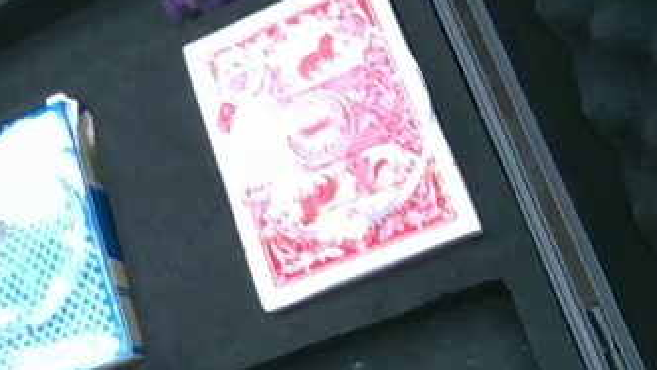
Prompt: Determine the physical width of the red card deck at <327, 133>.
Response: 65 mm

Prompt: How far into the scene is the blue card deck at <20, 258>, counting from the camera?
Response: 271 mm

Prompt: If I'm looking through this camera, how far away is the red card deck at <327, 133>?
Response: 249 mm

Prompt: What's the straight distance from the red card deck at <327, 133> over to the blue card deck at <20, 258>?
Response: 104 mm

